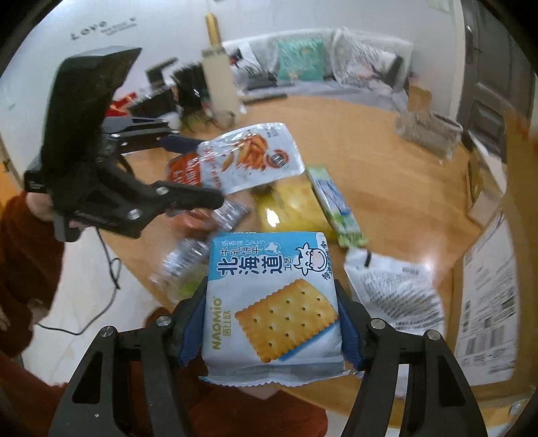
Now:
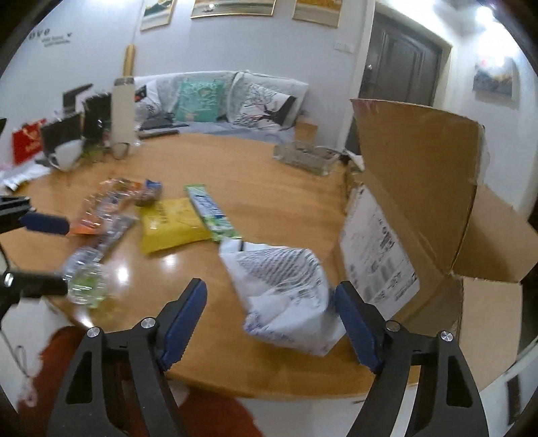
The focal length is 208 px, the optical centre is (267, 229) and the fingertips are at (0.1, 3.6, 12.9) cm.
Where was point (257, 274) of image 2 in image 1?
[380, 304]
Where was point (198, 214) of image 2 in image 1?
[323, 208]
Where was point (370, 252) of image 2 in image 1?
[490, 303]
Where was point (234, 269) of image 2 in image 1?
[358, 290]
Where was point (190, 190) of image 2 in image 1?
[312, 173]
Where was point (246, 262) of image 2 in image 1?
[371, 287]
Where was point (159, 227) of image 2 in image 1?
[278, 222]
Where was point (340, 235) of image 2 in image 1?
[466, 256]
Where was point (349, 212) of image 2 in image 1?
[481, 236]
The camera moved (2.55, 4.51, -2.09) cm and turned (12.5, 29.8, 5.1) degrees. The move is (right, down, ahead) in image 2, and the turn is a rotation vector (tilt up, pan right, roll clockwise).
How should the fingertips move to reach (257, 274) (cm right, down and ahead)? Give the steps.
Match in image 1: (380, 304)
Lens distortion: too large to triangulate
Depth ≈ 15.4 cm
Right of the camera = (x − centre x) × depth ÷ focal length = (257 − 267) × 15.4 ÷ 208 = -0.7 cm
Down from the camera = (y − centre y) × depth ÷ focal length = (274 − 229) × 15.4 ÷ 208 = 3.3 cm
From the fingertips = (right, down, depth) − fingertips = (-0.7, 3.3, 15.4) − (0.1, 3.6, 12.9) = (-0.8, -0.3, 2.5) cm
Between the fingers? no
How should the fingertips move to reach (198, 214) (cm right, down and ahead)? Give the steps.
Match in image 1: (323, 208)
Lens distortion: small
With the camera's turn undone = (323, 208) rotated by (-12.5, -29.8, -5.1) degrees = (212, 255)
Disparity in y = 255 − 214 = 41 px
Pixels from centre = 255 − 229 = 26 px
Depth = (focal length × move down − pixels from centre × move ahead) ÷ disparity = (208 × 4.51 − 26 × (-2.09)) ÷ 41 = (938.08 − (-54.34)) ÷ 41 = 992.42 ÷ 41 = 24.2 cm
Right of the camera ≈ -8.4 cm
Down from the camera ≈ -1.8 cm
From the fingertips = (right, down, depth) − fingertips = (-8.4, -1.8, 24.2) − (0.1, 3.6, 12.9) = (-8.5, -5.4, 11.3) cm
Between the fingers? no
